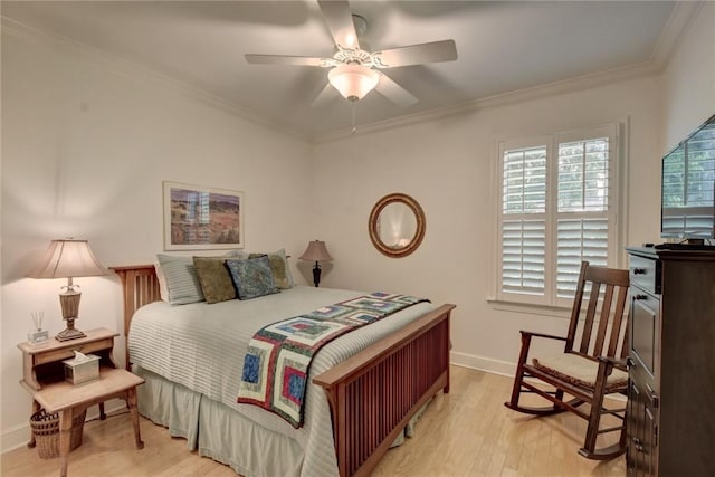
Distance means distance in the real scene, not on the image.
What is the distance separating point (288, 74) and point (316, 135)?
1696 mm

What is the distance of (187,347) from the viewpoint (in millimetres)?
2137

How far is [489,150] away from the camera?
3.30m

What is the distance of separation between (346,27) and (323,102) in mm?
1588

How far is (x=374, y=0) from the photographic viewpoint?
6.23 feet

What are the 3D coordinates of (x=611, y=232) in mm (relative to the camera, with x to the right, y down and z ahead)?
(2064, -45, 2760)

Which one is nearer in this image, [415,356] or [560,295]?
[415,356]

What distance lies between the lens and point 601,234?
9.20 feet

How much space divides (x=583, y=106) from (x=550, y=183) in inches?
27.0

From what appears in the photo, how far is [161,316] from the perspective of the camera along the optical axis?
239 cm

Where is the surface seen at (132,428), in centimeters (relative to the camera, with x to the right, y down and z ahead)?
(-157, 133, 237)

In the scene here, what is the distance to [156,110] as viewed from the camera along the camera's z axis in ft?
9.52

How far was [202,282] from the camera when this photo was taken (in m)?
2.70

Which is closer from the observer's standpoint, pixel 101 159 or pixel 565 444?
pixel 565 444

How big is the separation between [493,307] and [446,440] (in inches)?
57.9

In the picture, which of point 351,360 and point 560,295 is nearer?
point 351,360

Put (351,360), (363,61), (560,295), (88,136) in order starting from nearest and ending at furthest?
(351,360), (363,61), (88,136), (560,295)

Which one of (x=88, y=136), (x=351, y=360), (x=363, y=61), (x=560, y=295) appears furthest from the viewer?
(x=560, y=295)

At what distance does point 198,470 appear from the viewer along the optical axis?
1.95 metres

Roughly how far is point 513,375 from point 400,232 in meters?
1.80

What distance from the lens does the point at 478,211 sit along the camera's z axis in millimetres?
3383

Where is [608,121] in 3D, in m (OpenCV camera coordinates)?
(2.06, -0.96, 2.79)

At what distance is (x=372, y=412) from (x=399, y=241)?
226 cm
